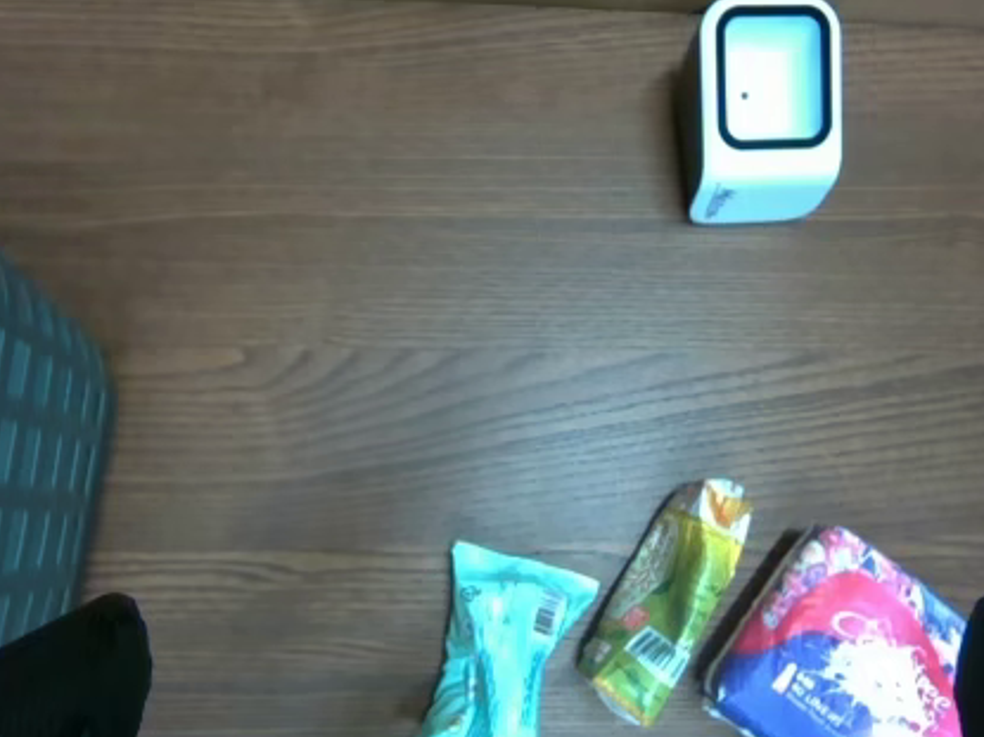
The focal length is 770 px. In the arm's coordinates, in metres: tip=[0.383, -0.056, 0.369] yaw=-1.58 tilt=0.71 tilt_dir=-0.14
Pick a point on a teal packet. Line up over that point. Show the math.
Teal packet: pixel (522, 600)
Spot straight below the gripper: (466, 576)
Offset right in the picture: about 0.032 m
Offset up in the picture: about -0.013 m
Picture right, in the arm's axes = (cos(yaw), sin(yaw)) = (cos(-1.58), sin(-1.58)) = (-0.009, -1.000)
Picture up, in the arm's axes = (-sin(yaw), cos(yaw)) = (1.000, -0.009)
Move = offset right * picture right + offset up * picture up = 0.032 * (-0.009, -1.000) + (-0.013) * (1.000, -0.009) = (-0.013, -0.032) m
New position = tip + move = (0.383, -0.056) + (-0.013, -0.032) = (0.370, -0.088) m
Distance to move = sqrt((-0.013)^2 + (-0.032)^2) = 0.035 m
Lined up already (within 0.02 m)? 0.035 >= 0.02, so no
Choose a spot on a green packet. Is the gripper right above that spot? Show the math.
Green packet: pixel (681, 569)
Spot straight below the gripper: (466, 576)
Offset right in the picture: about 0.117 m
Offset up in the picture: about 0.005 m
Picture right, in the arm's axes = (cos(yaw), sin(yaw)) = (cos(-1.58), sin(-1.58)) = (-0.009, -1.000)
Picture up, in the arm's axes = (-sin(yaw), cos(yaw)) = (1.000, -0.009)
Move = offset right * picture right + offset up * picture up = 0.117 * (-0.009, -1.000) + 0.005 * (1.000, -0.009) = (0.004, -0.117) m
New position = tip + move = (0.383, -0.056) + (0.004, -0.117) = (0.387, -0.173) m
Distance to move = sqrt(0.004^2 + (-0.117)^2) = 0.117 m
Lined up (within 0.02 m)? 0.117 >= 0.02, so no
